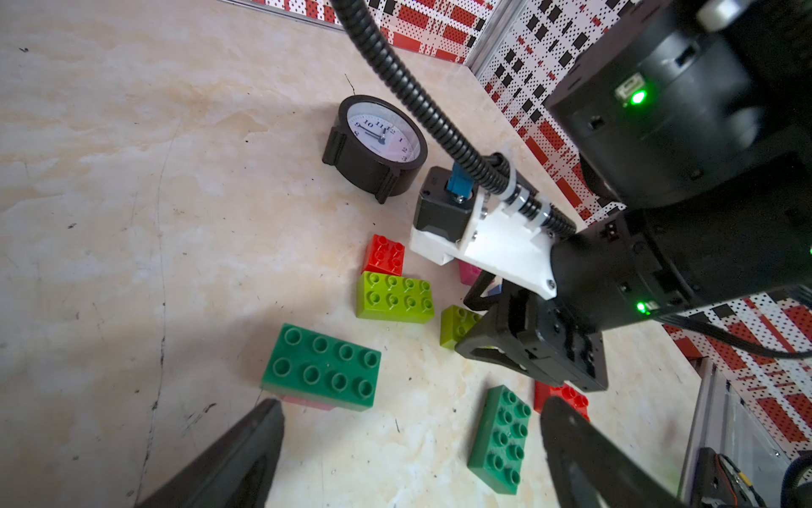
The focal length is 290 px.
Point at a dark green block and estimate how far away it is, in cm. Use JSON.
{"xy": [322, 367], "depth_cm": 16.6}
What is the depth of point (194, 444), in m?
0.154
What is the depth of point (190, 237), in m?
0.203
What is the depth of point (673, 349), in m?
0.459
